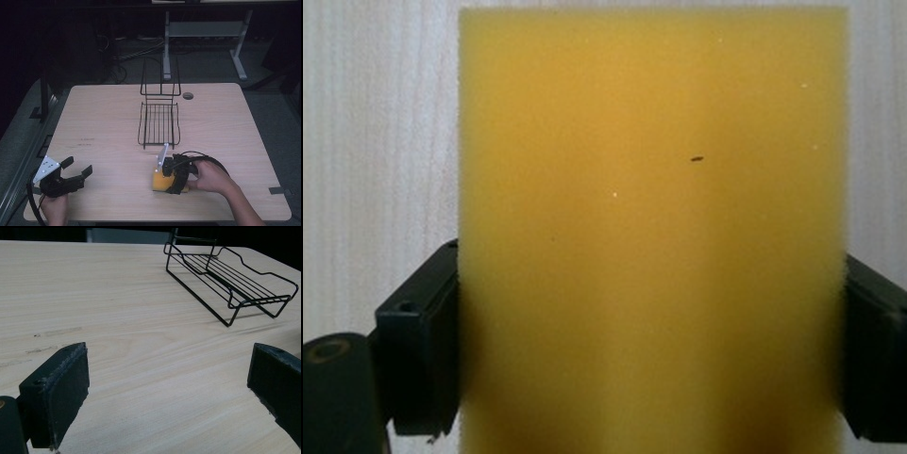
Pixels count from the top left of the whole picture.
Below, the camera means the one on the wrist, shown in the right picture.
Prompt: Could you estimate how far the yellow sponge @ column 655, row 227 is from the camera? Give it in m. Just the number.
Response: 0.061

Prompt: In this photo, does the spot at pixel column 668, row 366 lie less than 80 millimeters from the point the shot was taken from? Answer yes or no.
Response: yes

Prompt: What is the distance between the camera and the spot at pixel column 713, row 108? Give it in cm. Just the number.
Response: 6.1

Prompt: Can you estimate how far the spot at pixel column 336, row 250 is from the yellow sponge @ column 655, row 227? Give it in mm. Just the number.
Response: 101

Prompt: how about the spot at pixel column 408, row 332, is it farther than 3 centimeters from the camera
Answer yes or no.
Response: yes

